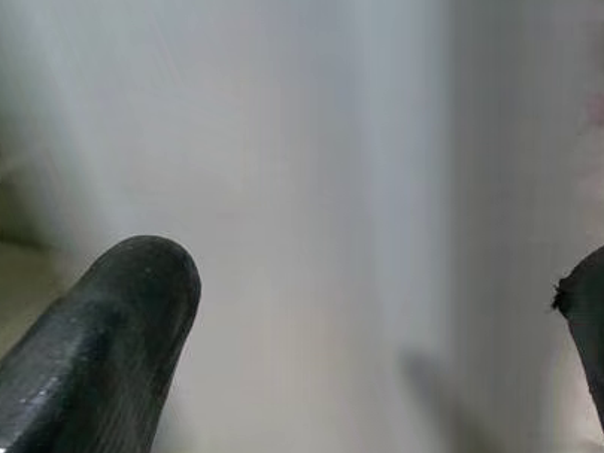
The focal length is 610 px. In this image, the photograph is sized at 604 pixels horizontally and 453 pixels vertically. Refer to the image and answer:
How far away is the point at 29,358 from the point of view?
0.066 m

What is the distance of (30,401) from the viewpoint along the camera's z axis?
0.061 metres

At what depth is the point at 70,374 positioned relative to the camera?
65mm

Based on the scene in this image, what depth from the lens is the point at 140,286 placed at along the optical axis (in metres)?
0.086

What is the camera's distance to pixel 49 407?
61mm
